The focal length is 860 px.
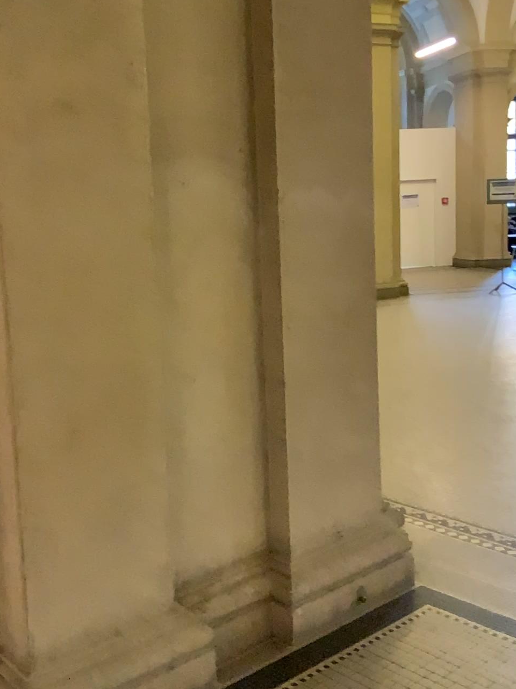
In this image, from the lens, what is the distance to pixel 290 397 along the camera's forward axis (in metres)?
3.14

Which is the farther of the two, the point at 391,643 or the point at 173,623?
the point at 391,643

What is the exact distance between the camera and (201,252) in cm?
294

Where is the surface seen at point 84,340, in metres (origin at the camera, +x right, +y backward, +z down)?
(-0.51, -2.53, -0.01)

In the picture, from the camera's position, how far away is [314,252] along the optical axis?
125 inches

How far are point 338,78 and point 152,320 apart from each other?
3.78 ft

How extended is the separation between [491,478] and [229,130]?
274 centimetres

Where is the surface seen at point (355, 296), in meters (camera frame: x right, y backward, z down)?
(0.37, -3.34, -0.19)

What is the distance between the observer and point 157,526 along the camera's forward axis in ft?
9.47

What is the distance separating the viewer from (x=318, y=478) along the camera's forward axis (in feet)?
10.9

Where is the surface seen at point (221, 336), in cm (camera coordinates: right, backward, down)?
(-13, -305, -3)

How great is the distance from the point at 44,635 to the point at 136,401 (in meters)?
0.73

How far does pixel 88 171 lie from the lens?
2.47 m

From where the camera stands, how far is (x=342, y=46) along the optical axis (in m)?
3.11

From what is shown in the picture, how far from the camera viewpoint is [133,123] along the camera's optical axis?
8.44 ft

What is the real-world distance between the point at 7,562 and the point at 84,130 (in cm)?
129

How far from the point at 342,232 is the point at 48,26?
1367 millimetres

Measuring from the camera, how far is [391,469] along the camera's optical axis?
197 inches

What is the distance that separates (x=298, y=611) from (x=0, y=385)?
4.74ft
